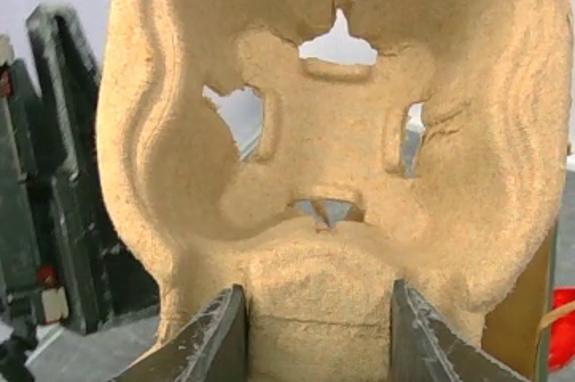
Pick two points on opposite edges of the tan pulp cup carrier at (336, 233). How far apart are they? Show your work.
Real span ≈ 9.7 cm
Edge pixels: (116, 223), (550, 244)
Span in the image = √((550 - 116)² + (244 - 223)²) = 435 px
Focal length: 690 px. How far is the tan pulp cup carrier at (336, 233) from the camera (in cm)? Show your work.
Distance = focal length · real span / span in the image = 690 · 9.7 / 435 = 15.4 cm
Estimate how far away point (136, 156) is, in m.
0.154
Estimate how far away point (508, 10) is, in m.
0.163
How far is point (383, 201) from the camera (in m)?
0.195
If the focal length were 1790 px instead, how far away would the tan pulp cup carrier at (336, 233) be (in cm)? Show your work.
Distance = focal length · real span / span in the image = 1790 · 9.7 / 435 = 39.9 cm
